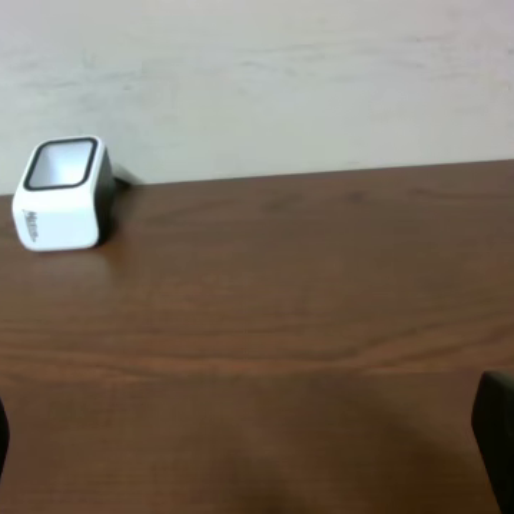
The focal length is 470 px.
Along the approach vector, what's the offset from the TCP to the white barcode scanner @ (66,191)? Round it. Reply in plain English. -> 15 inches more.
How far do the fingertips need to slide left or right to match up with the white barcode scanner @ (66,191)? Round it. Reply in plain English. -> 7 inches left.
